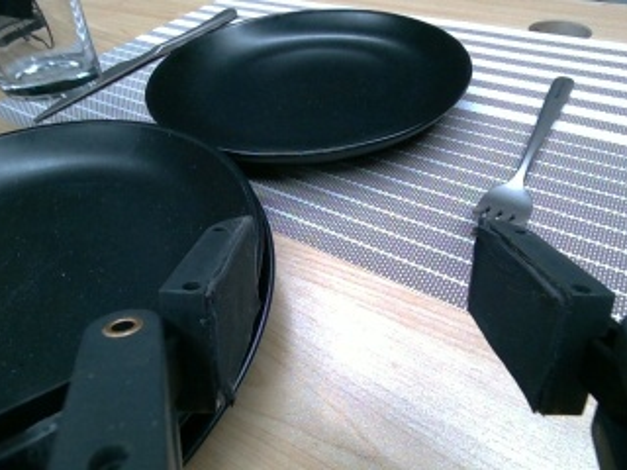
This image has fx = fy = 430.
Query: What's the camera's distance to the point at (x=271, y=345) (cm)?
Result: 16.8 centimeters
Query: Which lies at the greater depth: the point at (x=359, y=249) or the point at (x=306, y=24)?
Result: the point at (x=306, y=24)
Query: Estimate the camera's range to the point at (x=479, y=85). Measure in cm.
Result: 29.6 centimeters
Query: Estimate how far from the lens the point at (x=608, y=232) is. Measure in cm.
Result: 19.0 centimeters
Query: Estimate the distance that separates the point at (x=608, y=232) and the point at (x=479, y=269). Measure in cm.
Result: 13.3 centimeters
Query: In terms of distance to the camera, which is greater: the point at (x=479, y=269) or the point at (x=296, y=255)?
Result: the point at (x=296, y=255)
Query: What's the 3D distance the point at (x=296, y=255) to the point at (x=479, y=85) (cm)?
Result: 19.5 centimeters
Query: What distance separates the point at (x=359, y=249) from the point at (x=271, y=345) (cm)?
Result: 6.1 centimeters
